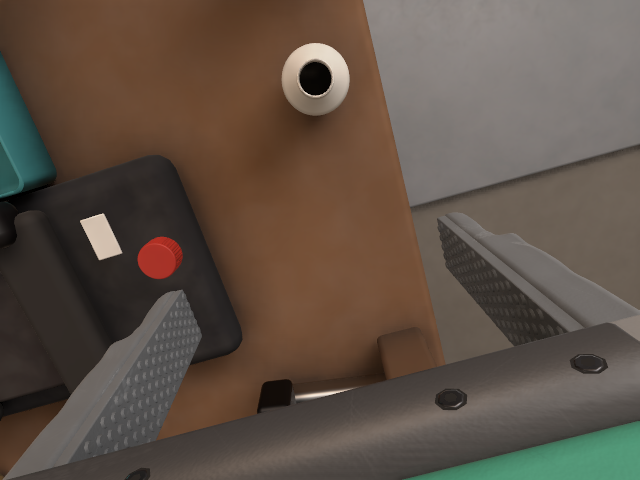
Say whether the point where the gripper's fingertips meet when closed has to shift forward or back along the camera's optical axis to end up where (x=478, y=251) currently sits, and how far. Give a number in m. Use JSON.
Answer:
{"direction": "back", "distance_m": 0.049}

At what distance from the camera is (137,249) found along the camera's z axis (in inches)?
14.36

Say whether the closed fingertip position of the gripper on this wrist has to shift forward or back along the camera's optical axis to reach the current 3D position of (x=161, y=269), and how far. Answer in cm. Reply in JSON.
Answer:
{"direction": "forward", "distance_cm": 12.5}

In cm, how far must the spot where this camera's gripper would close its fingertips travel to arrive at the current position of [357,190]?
21.3

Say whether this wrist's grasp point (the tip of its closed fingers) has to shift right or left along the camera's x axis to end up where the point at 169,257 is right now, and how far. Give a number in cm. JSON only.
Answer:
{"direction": "left", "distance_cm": 10.5}

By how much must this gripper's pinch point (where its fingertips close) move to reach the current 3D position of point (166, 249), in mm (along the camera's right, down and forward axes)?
(-107, -10, 121)

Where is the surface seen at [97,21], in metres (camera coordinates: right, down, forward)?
(-0.177, -0.174, 0.343)

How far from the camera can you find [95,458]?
75 mm

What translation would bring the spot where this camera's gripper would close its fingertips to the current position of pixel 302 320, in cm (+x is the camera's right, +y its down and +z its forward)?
(-1.5, 6.3, 24.0)

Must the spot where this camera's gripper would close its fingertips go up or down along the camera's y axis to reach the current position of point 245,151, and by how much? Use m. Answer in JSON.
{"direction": "up", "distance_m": 0.093}

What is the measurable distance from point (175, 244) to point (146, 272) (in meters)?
0.03

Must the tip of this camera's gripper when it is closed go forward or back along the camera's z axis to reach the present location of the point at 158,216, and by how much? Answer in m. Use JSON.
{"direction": "forward", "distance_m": 0.171}

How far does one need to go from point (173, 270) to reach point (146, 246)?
25 millimetres

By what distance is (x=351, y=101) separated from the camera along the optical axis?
14.28 inches

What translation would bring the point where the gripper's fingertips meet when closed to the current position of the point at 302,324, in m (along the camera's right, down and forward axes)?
(-0.015, 0.067, 0.241)

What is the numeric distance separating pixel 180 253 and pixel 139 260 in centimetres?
2.8

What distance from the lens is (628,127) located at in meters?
1.09

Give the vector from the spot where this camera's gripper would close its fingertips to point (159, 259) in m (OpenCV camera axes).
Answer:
(-0.112, -0.003, 0.123)

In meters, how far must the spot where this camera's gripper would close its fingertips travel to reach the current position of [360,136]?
0.22

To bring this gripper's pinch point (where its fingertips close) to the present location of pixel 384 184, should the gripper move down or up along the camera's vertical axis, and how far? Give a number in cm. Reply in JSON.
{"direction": "up", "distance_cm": 6.6}
